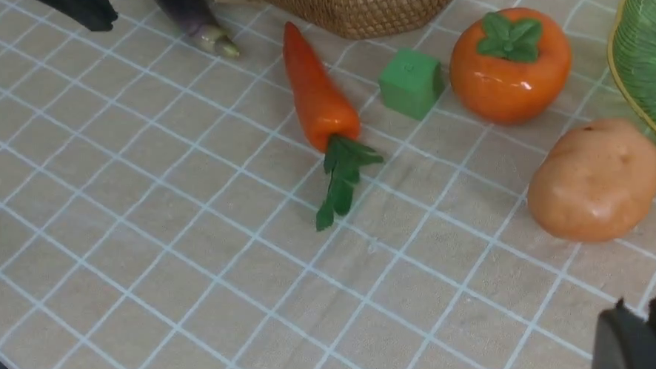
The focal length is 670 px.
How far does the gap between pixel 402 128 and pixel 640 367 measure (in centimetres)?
41.8

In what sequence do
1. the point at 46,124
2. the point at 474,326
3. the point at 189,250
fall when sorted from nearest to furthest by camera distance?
the point at 474,326 < the point at 189,250 < the point at 46,124

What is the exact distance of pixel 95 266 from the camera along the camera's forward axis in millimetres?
481

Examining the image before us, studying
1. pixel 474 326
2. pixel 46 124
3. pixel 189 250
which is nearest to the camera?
pixel 474 326

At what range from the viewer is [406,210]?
1.503 ft

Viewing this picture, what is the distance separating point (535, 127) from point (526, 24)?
74 mm

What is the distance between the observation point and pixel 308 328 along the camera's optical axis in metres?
0.423

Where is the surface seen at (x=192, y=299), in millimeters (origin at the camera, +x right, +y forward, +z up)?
(-89, 451, -76)

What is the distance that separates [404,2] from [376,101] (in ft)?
0.273

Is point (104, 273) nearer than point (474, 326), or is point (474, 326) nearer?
point (474, 326)

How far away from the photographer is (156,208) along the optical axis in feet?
1.644

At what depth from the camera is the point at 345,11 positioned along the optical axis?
1.760 ft

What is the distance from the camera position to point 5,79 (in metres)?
0.615

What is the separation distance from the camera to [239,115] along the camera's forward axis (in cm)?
53.8

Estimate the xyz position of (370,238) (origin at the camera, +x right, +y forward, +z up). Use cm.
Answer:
(2.9, 45.1, -3.6)

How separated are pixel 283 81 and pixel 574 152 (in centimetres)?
25.1

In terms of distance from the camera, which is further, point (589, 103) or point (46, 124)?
point (46, 124)

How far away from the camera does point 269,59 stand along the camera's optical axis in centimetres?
56.8

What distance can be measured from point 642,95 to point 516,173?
10.7 cm

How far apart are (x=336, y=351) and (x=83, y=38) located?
1.280 feet

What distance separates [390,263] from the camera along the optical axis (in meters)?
0.438

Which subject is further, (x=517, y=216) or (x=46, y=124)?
(x=46, y=124)

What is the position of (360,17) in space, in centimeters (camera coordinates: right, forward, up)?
(2.7, 53.9, 13.4)
